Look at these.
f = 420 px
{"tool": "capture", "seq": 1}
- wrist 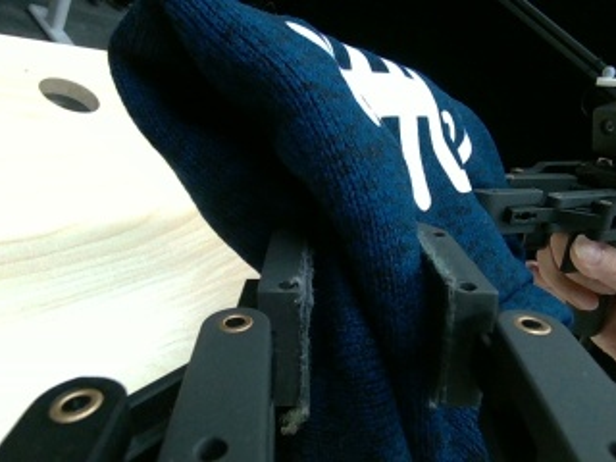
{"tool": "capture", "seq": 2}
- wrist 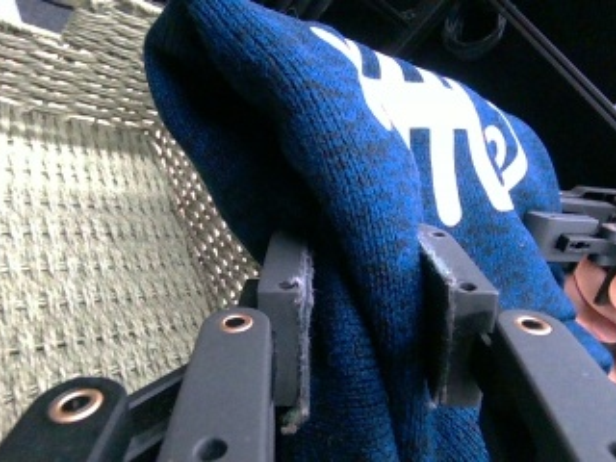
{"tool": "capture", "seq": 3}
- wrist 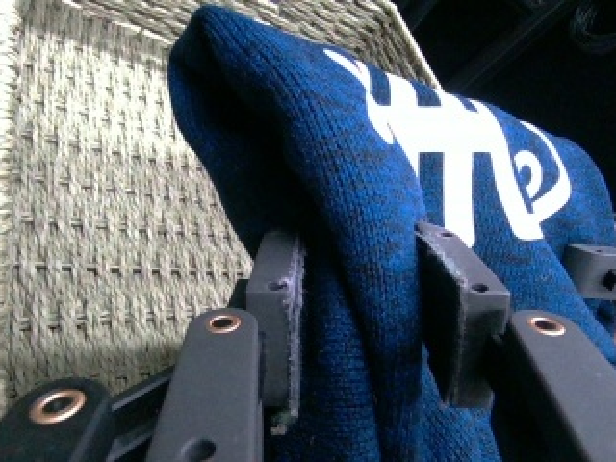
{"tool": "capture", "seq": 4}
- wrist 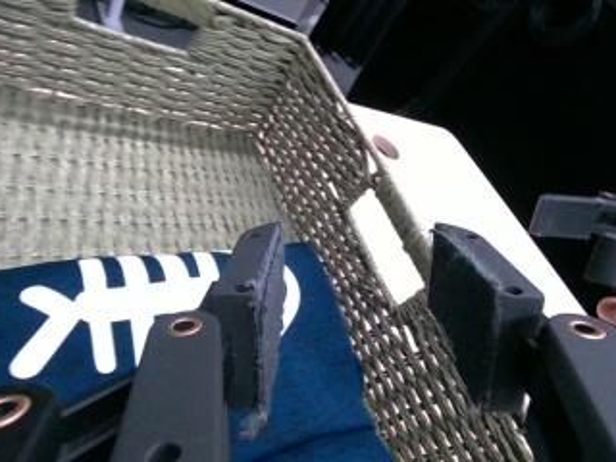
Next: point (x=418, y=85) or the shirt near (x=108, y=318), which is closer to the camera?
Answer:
the shirt near (x=108, y=318)
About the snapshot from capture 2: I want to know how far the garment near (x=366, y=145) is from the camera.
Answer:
~3 inches
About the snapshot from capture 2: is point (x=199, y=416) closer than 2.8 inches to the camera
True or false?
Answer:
true
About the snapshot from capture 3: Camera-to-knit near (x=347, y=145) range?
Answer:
~3 inches
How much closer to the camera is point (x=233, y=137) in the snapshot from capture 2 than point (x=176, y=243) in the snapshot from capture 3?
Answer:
6 inches
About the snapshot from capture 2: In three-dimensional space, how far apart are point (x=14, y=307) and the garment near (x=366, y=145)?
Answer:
~9 inches
